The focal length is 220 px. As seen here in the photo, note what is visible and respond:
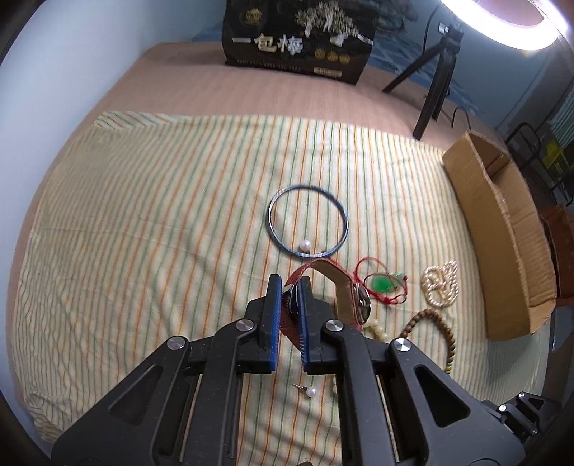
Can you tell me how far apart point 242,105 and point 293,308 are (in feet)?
0.796

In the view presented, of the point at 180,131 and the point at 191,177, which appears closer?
the point at 191,177

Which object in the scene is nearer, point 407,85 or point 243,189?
point 243,189

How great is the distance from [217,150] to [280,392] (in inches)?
8.58

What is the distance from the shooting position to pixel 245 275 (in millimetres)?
158

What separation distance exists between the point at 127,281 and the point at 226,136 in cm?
17.0

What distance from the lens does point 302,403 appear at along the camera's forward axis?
0.122 m

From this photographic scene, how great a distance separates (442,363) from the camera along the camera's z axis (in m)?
0.138

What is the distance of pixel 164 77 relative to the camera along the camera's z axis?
26.6cm

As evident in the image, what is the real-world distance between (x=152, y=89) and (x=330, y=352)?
38.6cm

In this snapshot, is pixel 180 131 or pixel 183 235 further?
pixel 180 131

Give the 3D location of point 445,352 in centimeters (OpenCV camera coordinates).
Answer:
(14.9, 12.0, 14.3)

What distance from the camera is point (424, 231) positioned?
195 millimetres

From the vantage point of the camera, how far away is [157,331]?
0.129 metres

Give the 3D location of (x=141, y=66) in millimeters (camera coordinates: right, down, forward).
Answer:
(-291, -319, 280)

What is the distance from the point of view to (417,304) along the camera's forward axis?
162 millimetres

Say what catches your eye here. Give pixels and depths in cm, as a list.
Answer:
- red-strapped wristwatch [353, 298]: 12.9 cm

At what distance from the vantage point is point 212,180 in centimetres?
18.9
